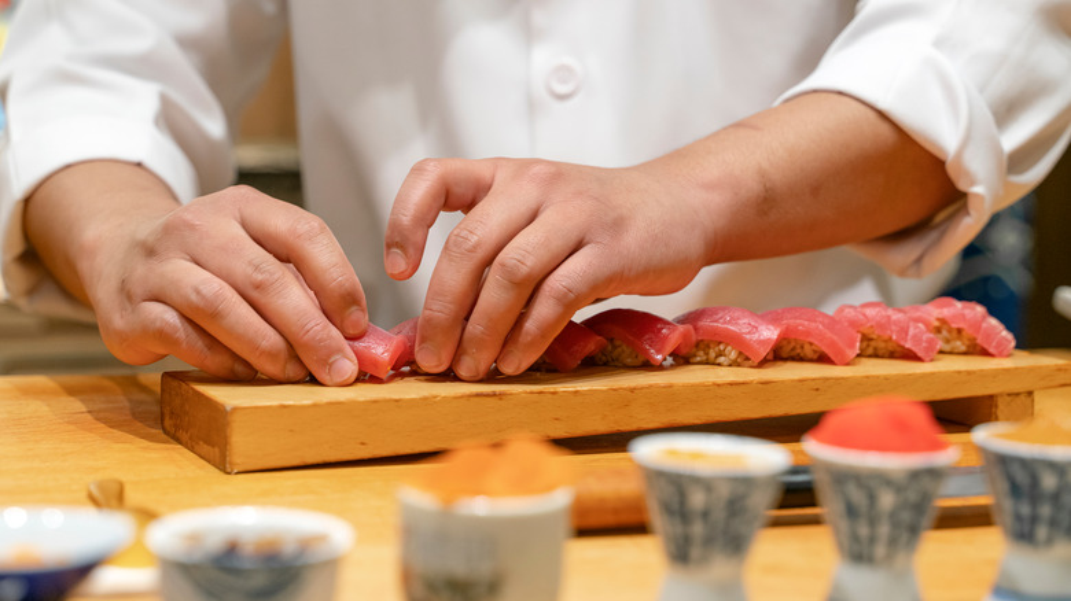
- narrower than 0.01 m, the sushi nigiri at [636, 338]? Reply YES or NO.
- NO
- Give me the depth of the sushi nigiri at [636, 338]. I need it in metres. Tell me briefly.
- About 0.708 m from the camera.
- I want to know how far the red tuna slice at [732, 330] is from the camera. I need it in metres. Tell me briefly.
- Maybe 0.716 m.
